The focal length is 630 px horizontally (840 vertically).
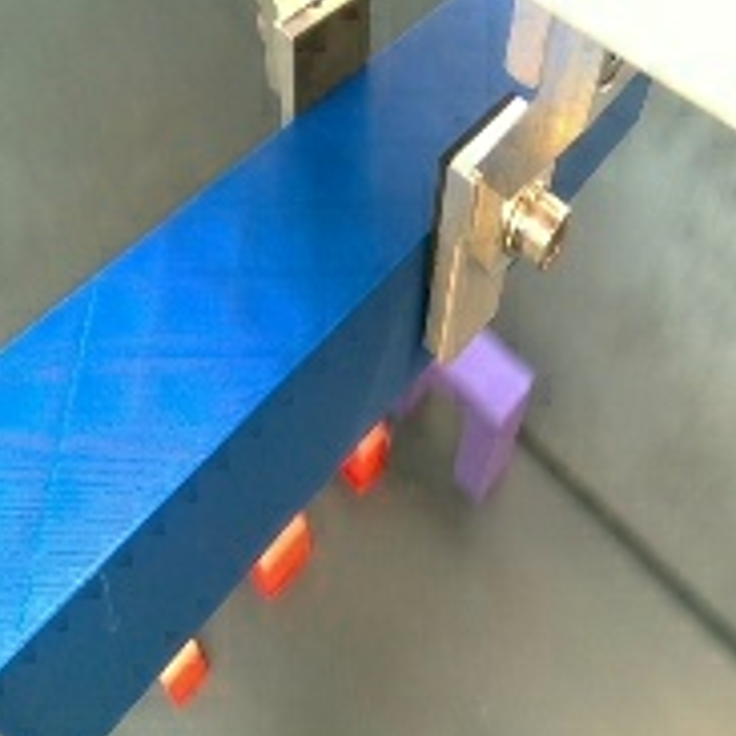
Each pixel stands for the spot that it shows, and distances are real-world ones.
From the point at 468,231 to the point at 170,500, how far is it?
67mm

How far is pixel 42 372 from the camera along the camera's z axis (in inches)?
4.55

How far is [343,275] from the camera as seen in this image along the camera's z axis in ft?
0.417

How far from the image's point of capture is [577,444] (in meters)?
0.388

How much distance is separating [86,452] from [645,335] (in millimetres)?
329

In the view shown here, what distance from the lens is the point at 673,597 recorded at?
1.177 ft

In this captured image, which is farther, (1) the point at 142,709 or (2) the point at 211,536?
(1) the point at 142,709

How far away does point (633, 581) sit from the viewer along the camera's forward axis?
0.362 metres

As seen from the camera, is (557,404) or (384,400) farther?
(557,404)

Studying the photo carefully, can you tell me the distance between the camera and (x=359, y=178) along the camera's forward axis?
5.58 inches

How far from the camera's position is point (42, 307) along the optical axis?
371 millimetres

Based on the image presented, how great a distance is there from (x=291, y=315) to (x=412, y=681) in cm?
24.9

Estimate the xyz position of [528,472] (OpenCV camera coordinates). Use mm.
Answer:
(99, 49, 392)

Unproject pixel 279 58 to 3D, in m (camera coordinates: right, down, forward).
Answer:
(-0.021, -0.055, 0.148)

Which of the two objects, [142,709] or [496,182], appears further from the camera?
[142,709]

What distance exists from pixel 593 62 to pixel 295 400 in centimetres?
7.0

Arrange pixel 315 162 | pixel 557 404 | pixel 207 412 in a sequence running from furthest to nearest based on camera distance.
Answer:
pixel 557 404, pixel 315 162, pixel 207 412

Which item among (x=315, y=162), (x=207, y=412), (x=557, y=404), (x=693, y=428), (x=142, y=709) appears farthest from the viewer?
(x=557, y=404)

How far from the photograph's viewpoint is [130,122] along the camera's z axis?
0.396 metres

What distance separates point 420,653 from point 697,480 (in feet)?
0.556

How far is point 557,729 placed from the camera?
1.059 feet

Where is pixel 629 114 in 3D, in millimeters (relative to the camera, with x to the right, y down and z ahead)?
(83, -61, 203)

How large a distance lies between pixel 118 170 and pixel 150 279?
300 mm
